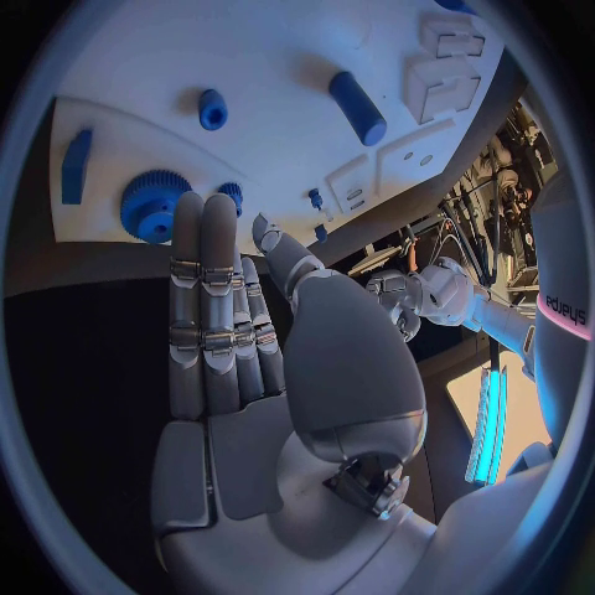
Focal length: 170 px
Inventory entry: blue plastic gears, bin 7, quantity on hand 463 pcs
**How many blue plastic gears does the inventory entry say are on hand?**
463 pcs

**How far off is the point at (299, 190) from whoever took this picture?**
17.4cm.

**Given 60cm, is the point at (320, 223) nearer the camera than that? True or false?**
True.

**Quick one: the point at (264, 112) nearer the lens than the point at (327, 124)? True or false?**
True.

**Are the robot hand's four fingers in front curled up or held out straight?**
Held out straight

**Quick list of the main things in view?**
Robot hand, white board, blue gears, blue pegs, second robot hand

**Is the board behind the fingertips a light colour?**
Yes, it's white

